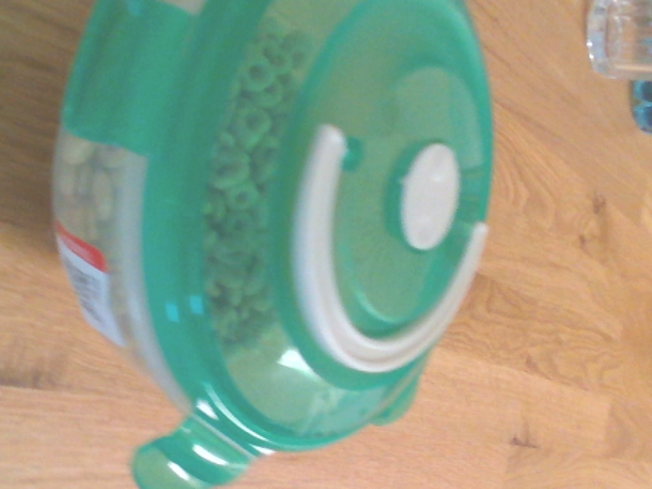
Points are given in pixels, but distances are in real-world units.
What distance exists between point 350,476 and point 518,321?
0.19 m

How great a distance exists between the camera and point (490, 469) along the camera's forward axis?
1.950ft

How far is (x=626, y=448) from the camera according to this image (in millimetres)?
811

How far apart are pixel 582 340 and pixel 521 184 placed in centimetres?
18.5

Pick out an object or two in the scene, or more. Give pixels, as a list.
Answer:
- lid [355, 181]

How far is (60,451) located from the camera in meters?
0.31

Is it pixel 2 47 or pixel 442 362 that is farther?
pixel 442 362

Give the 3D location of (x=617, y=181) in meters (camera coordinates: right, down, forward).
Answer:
(0.233, -0.051, 0.722)

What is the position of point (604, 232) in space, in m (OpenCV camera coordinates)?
(0.216, -0.010, 0.704)

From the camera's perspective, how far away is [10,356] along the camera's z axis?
0.29 metres

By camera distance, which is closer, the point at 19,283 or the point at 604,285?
the point at 19,283

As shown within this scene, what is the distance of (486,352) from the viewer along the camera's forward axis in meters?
0.57

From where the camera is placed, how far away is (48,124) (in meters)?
0.29

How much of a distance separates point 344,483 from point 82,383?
188mm

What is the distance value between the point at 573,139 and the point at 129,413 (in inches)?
16.42

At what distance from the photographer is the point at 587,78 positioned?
2.129 feet

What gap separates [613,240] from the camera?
28.66 inches

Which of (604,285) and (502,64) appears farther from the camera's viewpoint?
(604,285)
